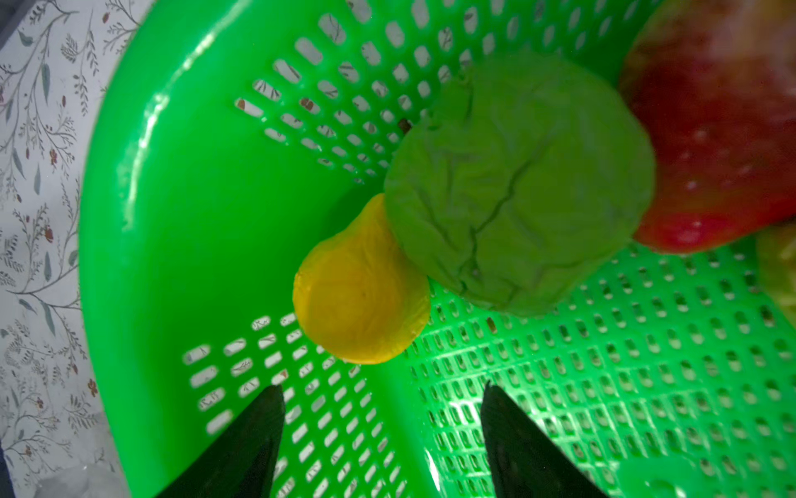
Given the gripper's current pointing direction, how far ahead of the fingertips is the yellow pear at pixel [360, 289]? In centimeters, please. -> Around 1.7 centimeters forward.
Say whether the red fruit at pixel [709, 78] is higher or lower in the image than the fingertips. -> The red fruit at pixel [709, 78] is higher in the image.
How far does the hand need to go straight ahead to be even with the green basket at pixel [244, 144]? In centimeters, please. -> It's 2.4 centimeters.
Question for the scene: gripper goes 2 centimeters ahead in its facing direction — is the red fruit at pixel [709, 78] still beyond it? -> no
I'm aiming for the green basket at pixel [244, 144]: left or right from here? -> It's left for the green basket at pixel [244, 144].
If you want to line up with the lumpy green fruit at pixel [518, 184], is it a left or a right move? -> Looks like right.
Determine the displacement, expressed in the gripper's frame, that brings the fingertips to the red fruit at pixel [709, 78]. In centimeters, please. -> Move 7.5 centimeters right, 9.0 centimeters up and 0.9 centimeters forward.
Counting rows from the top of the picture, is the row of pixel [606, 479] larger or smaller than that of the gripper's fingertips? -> The row number is larger for pixel [606, 479].
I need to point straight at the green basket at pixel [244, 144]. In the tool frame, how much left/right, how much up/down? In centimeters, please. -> You'd move 3.9 centimeters left and 7.5 centimeters up.
